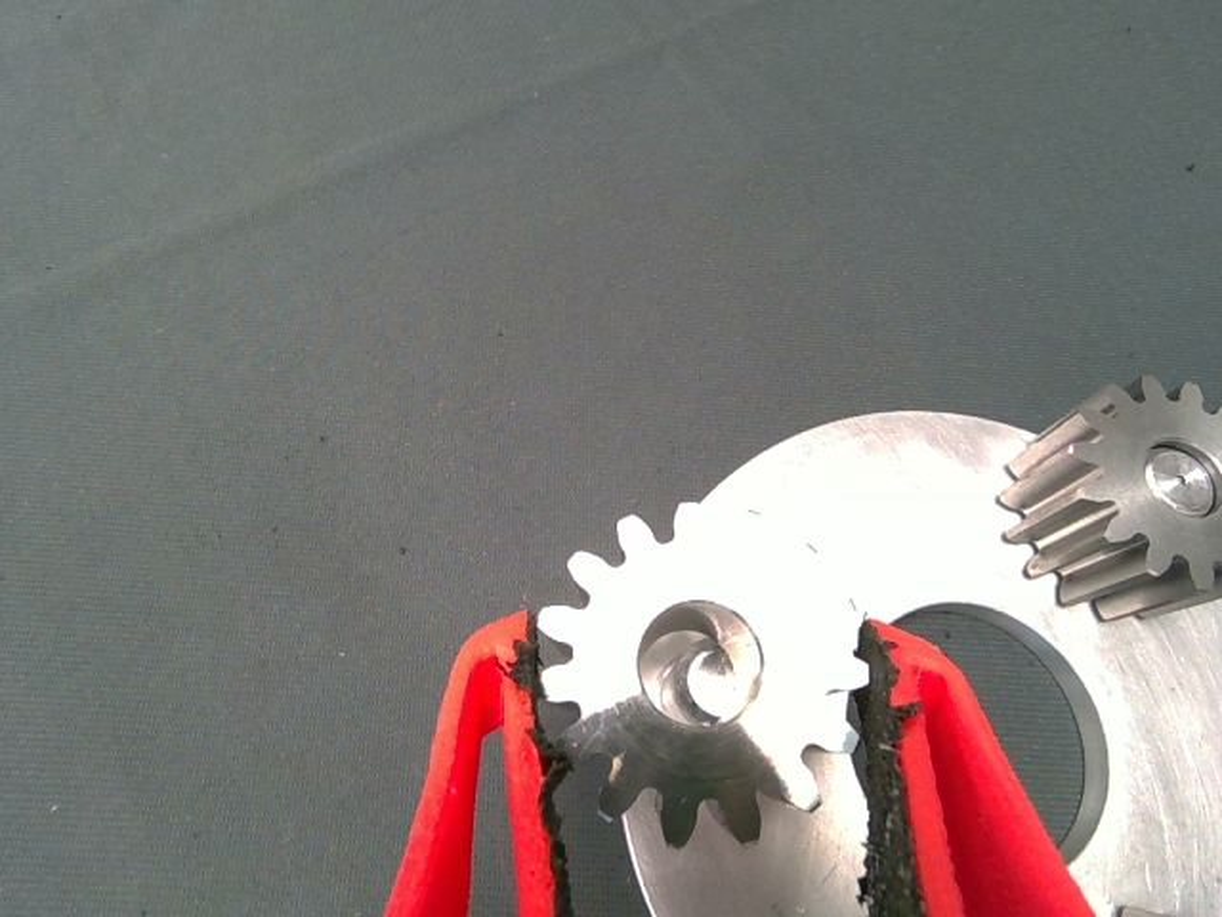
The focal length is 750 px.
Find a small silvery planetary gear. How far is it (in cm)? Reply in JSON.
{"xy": [715, 667], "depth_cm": 8.9}
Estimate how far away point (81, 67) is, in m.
0.20
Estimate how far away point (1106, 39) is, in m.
0.22
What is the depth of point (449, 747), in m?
0.08
